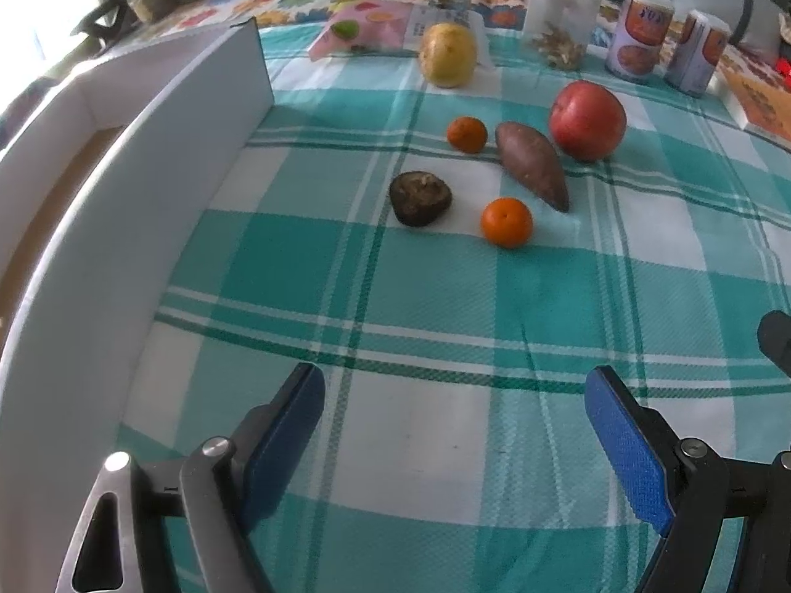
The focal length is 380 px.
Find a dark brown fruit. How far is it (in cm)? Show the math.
Pixel: (420, 198)
Edges: (392, 208), (448, 186)
Size in pixels = √((448 - 392)² + (208 - 186)²) = 60 px
Actual size ≈ 4.0 cm
Distance = focal length · actual size / size in pixels = 380 · 4.0 / 60 = 25.3 cm
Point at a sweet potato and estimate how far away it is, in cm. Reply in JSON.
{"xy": [531, 165], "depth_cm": 26.1}
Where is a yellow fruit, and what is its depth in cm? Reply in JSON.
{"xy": [448, 54], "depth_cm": 31.6}
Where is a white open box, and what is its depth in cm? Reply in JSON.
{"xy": [149, 155], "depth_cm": 18.6}
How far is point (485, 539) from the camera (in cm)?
15.2
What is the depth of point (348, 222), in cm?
25.4
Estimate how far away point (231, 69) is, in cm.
24.7
